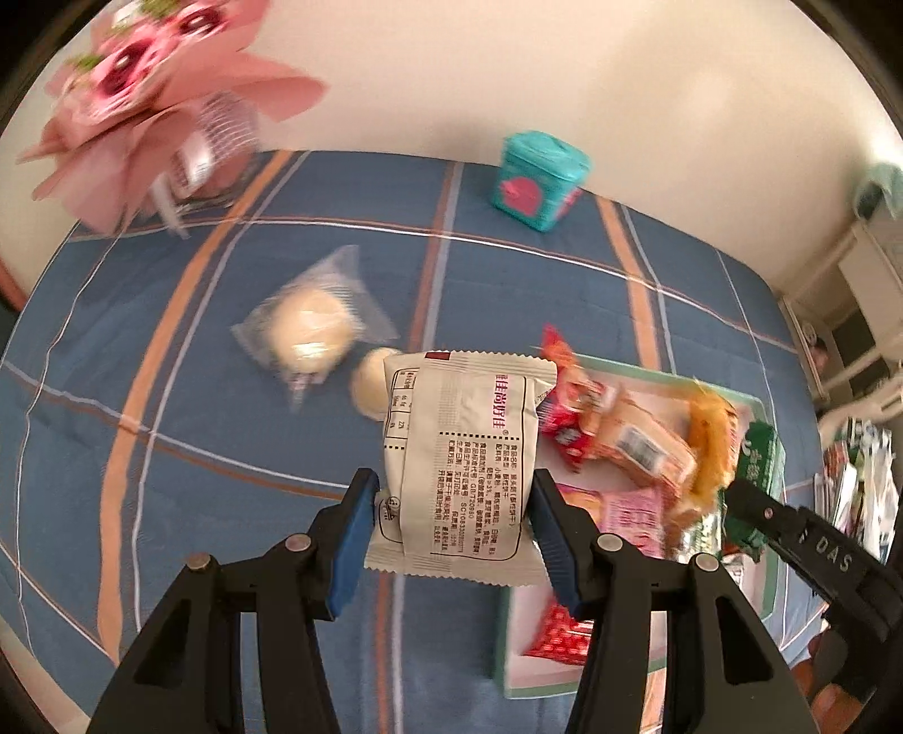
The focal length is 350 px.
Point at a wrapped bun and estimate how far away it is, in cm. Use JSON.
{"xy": [307, 333], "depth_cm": 19.9}
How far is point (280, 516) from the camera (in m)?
0.187
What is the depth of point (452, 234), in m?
0.302
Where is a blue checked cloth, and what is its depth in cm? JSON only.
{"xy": [226, 451], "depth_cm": 19.6}
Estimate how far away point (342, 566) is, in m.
0.073
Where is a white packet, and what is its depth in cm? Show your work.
Pixel: (459, 451)
Endpoints: (383, 463), (534, 471)
Size in pixels = √((534 − 383)² + (471 − 463)²) = 151 px
Actual size ≈ 4.9 cm
Distance = focal length × actual size ÷ size in pixels = 350 × 4.9 ÷ 151 = 11.4 cm
